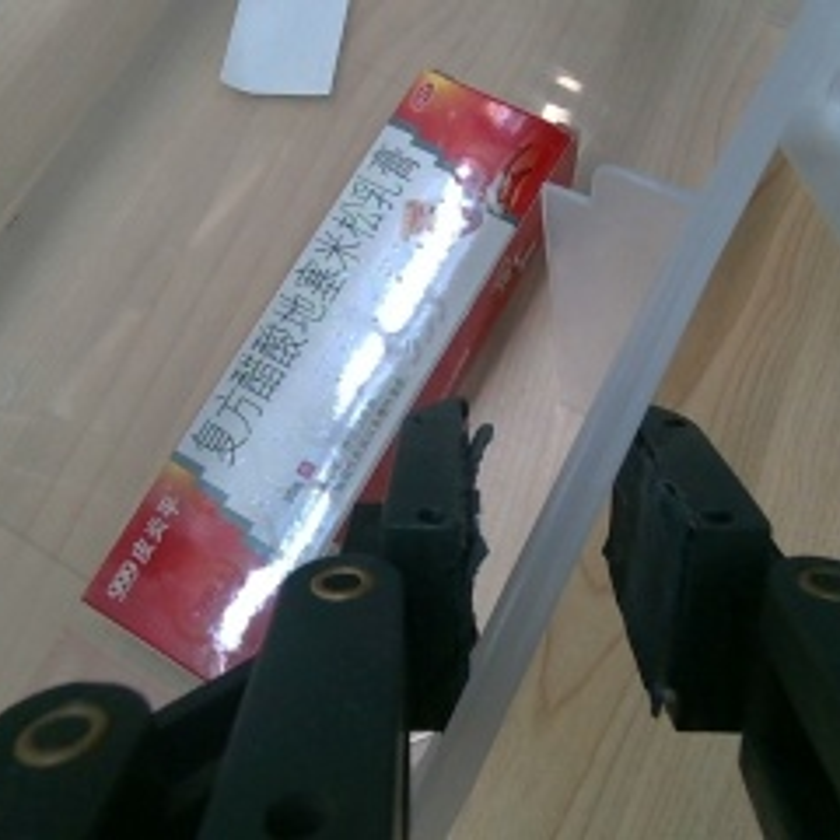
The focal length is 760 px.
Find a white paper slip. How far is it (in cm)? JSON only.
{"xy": [281, 54], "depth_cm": 21.3}
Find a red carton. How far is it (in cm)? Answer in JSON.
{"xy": [400, 281], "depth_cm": 16.3}
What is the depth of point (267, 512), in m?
0.154
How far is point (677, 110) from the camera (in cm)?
19.7
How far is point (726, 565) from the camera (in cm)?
7.4
